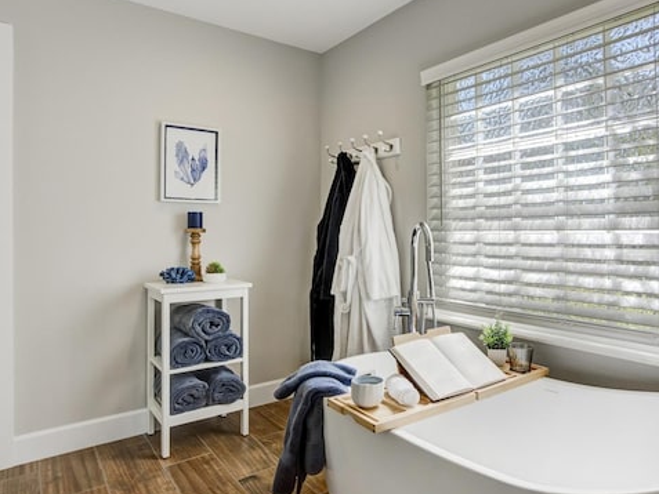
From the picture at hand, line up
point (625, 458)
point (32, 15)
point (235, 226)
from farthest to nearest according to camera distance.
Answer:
point (235, 226) > point (32, 15) > point (625, 458)

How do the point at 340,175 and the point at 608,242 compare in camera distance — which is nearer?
the point at 608,242

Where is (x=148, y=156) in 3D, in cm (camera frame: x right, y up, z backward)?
(-103, 52, -275)

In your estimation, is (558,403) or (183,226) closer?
(558,403)

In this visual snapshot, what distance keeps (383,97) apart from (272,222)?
111 cm

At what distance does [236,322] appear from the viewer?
3.05m

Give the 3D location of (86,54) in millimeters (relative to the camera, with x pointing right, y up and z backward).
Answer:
(-1288, 1033, -2567)

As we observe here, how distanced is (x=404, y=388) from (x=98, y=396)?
75.0 inches

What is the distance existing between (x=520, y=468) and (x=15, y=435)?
2394mm

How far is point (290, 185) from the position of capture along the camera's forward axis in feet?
10.6

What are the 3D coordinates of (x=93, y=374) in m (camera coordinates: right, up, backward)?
(-1.27, -0.69, -2.66)

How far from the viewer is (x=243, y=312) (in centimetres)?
268

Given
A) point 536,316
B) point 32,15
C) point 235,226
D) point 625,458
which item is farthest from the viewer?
point 235,226

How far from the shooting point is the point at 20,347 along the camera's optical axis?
247 cm

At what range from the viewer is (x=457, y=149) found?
227 cm

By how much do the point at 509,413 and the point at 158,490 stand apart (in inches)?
61.9

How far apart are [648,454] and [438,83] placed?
1.86m

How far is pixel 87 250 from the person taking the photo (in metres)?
2.61

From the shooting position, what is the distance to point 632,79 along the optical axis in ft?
5.11

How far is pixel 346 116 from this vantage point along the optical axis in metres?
3.08

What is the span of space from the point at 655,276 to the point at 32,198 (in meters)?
2.81

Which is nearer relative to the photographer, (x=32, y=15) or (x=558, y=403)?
(x=558, y=403)

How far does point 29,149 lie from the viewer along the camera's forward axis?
2.45 m
